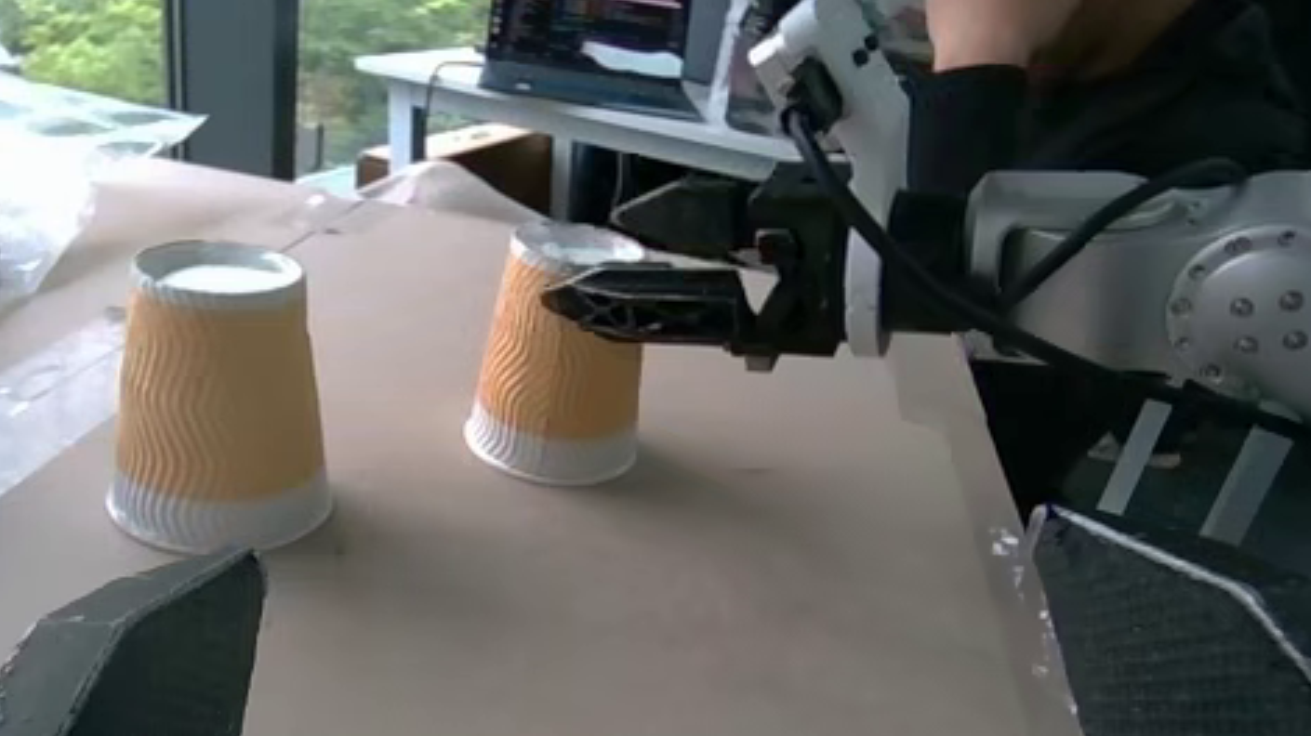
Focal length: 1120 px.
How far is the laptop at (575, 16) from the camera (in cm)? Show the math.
Physical size ≈ 25.3 cm
Endpoints: (490, 7), (687, 30)
Apparent size = √((687 - 490)² + (30 - 7)²) = 198 px
Depth = focal length · physical size / apparent size = 1120 · 25.3 / 198 = 143.1 cm
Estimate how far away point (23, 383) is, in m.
0.455
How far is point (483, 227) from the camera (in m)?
0.730
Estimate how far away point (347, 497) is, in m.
0.402
